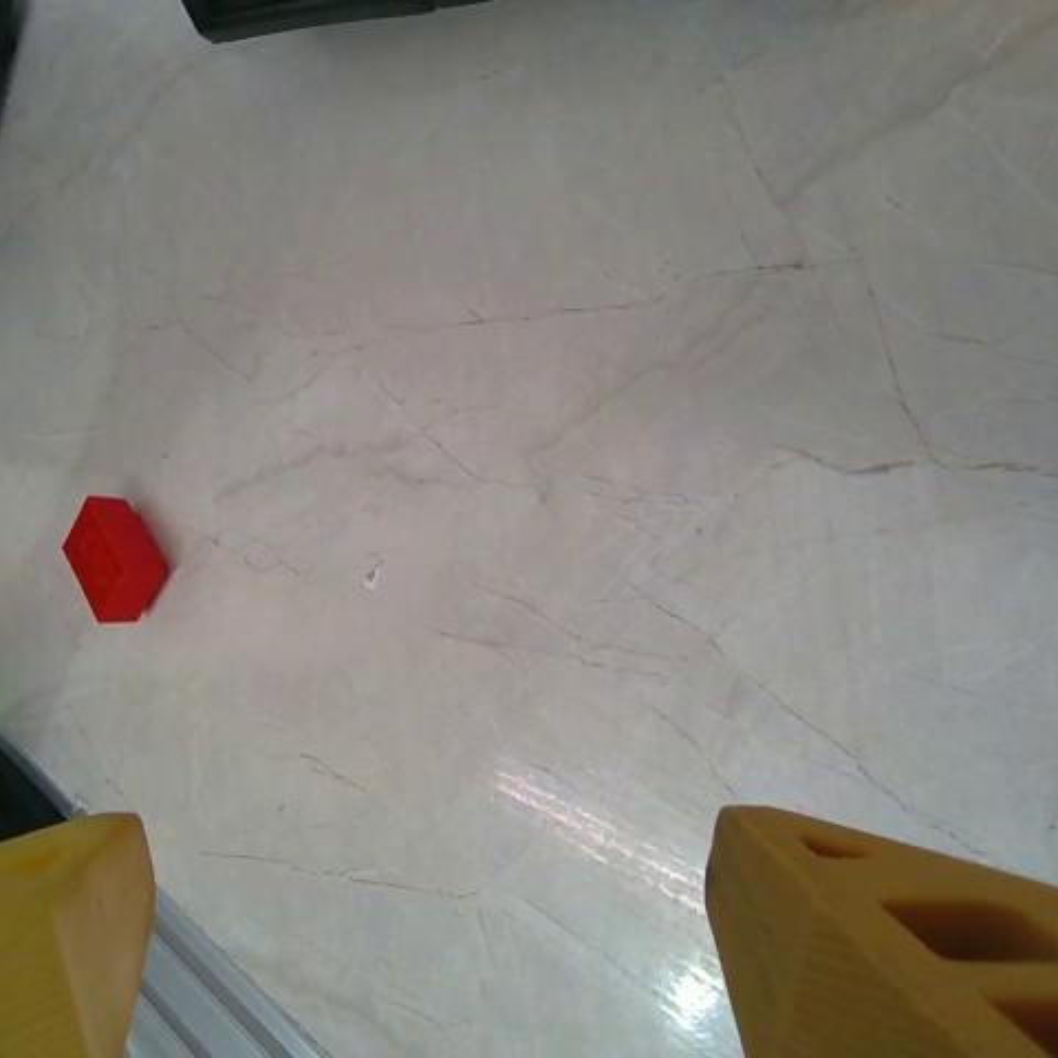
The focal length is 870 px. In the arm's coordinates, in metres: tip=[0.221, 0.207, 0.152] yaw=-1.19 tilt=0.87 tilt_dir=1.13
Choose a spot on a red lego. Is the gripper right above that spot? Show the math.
Red lego: pixel (111, 549)
Spot straight below the gripper: (809, 741)
Offset right in the picture ≈ -0.268 m
Offset up in the picture ≈ 0.065 m
Picture right, in the arm's axes = (cos(yaw), sin(yaw)) = (cos(-1.19), sin(-1.19)) = (0.372, -0.928)
Picture up, in the arm's axes = (-sin(yaw), cos(yaw)) = (0.928, 0.372)
Move = offset right × picture right + offset up × picture up = -0.268 × (0.372, -0.928) + 0.065 × (0.928, 0.372) = (-0.039, 0.273) m
Goal = tip + move = (0.221, 0.207) + (-0.039, 0.273) = (0.182, 0.480) m
Length of the move = √((-0.039)² + 0.273²) = 0.276 m
Lined up (within 0.02 m)? 0.276 ≥ 0.02, so no
